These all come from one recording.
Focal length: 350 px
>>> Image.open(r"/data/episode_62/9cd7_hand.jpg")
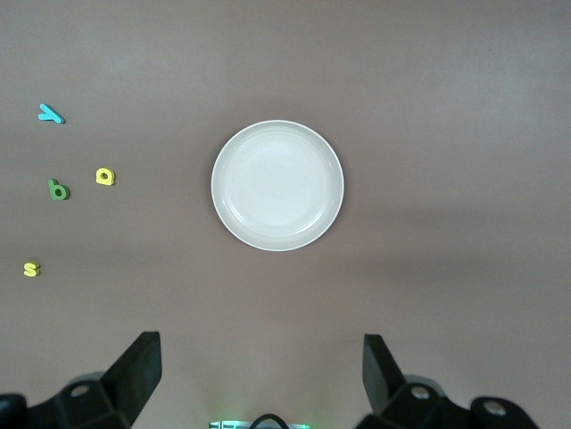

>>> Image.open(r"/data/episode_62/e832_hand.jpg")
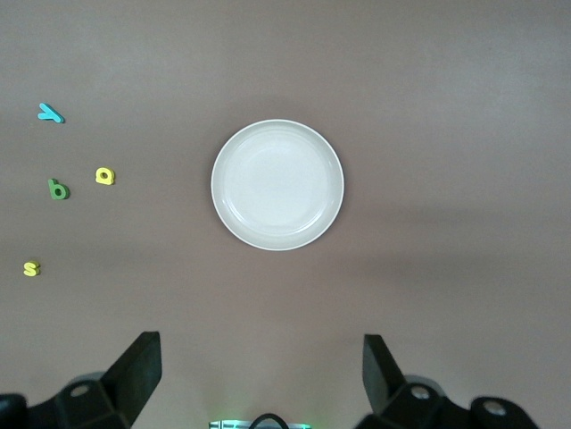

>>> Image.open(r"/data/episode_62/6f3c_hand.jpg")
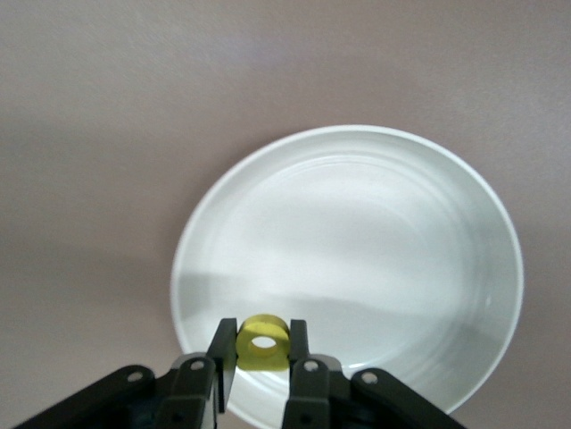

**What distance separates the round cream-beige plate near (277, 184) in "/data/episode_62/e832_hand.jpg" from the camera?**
53.4cm

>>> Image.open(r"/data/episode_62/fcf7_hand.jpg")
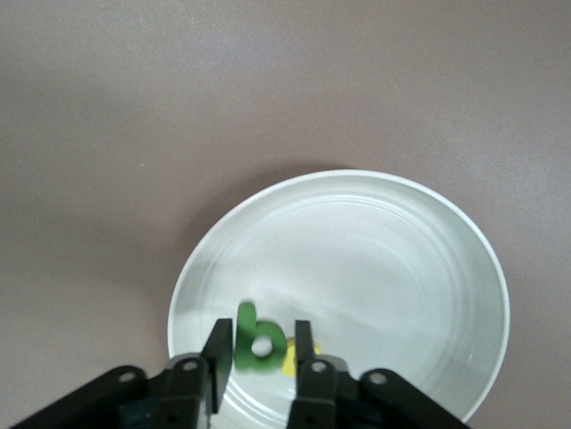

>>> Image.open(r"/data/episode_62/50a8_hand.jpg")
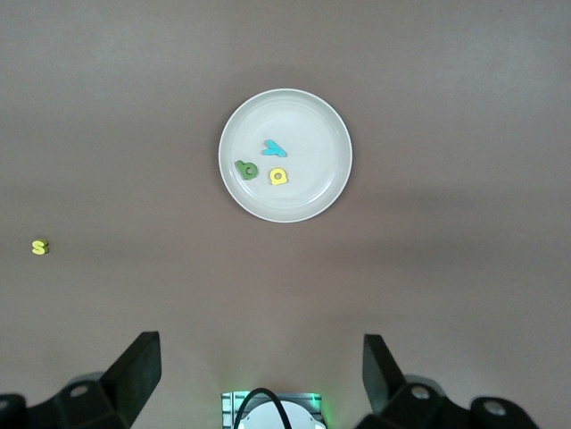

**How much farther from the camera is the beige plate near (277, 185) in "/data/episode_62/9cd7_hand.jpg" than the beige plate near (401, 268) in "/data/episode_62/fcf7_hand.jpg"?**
32.2cm

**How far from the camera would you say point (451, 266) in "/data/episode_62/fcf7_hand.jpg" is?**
20.7cm

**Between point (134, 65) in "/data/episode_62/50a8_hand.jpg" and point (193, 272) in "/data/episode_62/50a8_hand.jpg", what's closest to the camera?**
point (134, 65) in "/data/episode_62/50a8_hand.jpg"

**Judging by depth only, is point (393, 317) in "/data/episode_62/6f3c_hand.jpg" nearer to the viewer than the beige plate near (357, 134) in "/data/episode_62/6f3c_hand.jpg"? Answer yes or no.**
no

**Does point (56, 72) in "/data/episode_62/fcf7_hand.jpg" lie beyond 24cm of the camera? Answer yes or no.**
no

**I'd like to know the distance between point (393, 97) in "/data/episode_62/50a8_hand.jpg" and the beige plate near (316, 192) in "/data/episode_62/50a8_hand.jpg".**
18.1cm

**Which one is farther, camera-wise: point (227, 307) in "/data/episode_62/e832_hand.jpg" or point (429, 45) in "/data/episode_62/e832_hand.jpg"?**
point (227, 307) in "/data/episode_62/e832_hand.jpg"

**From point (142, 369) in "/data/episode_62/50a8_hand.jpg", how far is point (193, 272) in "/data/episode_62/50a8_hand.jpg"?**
47.5cm

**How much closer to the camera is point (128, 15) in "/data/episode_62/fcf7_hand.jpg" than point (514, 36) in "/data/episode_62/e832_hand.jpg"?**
30.3cm

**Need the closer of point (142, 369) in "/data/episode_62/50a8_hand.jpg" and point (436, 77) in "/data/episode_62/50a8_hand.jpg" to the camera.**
point (142, 369) in "/data/episode_62/50a8_hand.jpg"

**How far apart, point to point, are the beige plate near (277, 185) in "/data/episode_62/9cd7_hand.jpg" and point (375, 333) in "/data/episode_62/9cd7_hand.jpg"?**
31.1cm

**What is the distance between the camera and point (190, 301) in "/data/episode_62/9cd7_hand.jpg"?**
59.0cm

